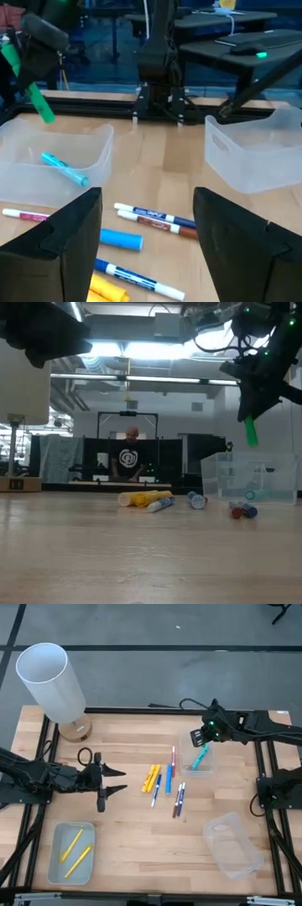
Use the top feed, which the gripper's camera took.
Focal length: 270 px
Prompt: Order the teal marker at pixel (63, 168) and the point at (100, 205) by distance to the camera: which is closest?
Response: The point at (100, 205).

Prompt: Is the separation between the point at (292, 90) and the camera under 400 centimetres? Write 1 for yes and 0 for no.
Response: 1

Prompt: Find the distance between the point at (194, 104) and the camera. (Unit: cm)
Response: 69.7 centimetres.

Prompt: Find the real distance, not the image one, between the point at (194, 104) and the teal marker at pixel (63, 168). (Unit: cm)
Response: 43.3 centimetres.

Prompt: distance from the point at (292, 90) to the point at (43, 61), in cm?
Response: 338.2 centimetres.

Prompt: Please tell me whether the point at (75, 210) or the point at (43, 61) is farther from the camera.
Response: The point at (43, 61).

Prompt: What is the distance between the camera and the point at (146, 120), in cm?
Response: 66.3 centimetres.

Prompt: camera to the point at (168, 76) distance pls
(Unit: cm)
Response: 60.8 centimetres.

